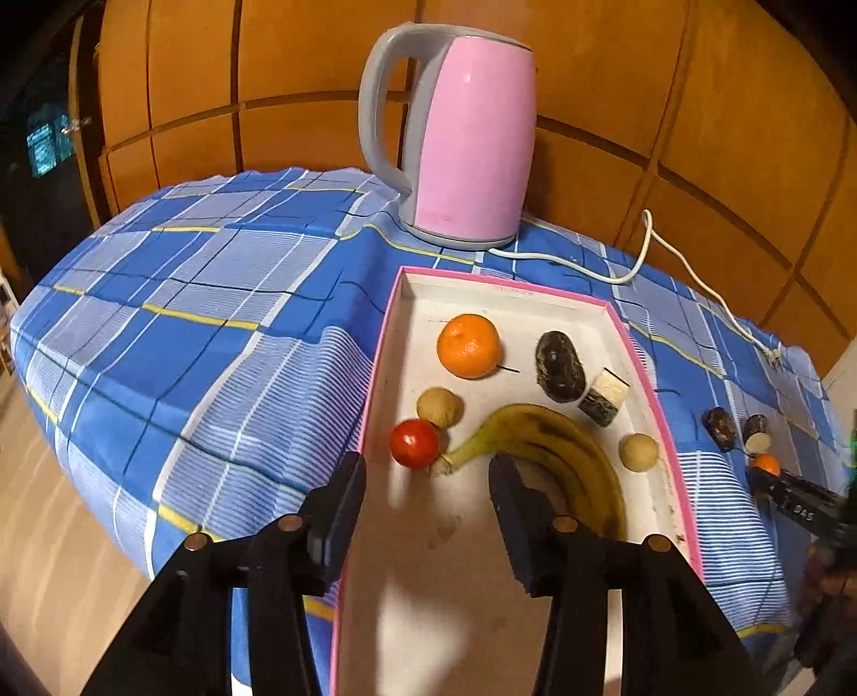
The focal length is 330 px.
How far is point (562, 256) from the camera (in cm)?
36.4
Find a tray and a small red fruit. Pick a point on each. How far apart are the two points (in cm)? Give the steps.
Tray: at (433, 614), depth ≈ 12.3 cm
Small red fruit: at (415, 443), depth ≈ 15.9 cm
Difference in the image plane ≈ 7.8 cm
Depth difference = 15.9 - 12.3 = 3.6 cm
Distance = sqrt(difference in the image plane^2 + depth difference^2) = sqrt(7.8^2 + 3.6^2) = 8.6 cm
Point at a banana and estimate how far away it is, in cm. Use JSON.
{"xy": [534, 433], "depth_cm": 17.0}
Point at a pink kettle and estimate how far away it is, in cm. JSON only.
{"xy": [462, 177], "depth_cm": 27.7}
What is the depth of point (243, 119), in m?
0.438
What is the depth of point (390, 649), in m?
0.110
